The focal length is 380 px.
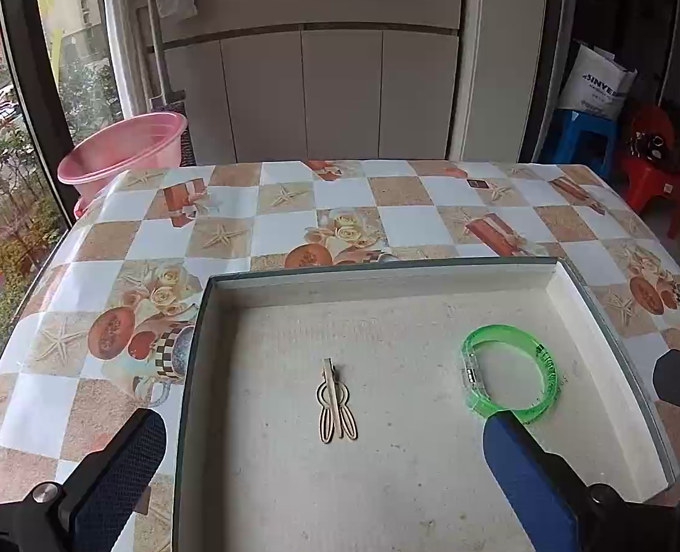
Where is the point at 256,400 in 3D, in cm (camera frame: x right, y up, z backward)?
(-5.4, -7.9, -23.1)

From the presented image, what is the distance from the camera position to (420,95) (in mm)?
1333

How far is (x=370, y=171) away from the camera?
45.7 centimetres

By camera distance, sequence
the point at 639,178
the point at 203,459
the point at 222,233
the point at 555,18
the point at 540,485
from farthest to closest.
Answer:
the point at 639,178 → the point at 555,18 → the point at 222,233 → the point at 203,459 → the point at 540,485

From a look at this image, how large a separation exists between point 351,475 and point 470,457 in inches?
2.86

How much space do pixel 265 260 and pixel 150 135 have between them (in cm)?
92.9

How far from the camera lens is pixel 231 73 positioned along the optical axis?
1.212 m

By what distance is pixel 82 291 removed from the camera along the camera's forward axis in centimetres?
28.7

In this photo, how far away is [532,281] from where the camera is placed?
30.2cm

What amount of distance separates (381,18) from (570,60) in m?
0.793

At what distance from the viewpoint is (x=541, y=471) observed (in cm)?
7.2

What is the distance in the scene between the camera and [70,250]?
12.98 inches

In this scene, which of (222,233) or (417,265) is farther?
(222,233)

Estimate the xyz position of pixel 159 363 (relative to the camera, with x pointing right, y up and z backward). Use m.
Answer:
(-0.129, -0.062, -0.246)

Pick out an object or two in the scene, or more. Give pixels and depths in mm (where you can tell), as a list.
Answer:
- pink basin [127,152]
- green translucent bracelet [510,374]
- gold hair clip [336,406]: 226 mm
- shallow grey-rimmed tray [186,405]: 192 mm

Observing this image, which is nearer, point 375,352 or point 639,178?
point 375,352

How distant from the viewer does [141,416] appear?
3.62 inches

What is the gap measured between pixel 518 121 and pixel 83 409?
5.096ft
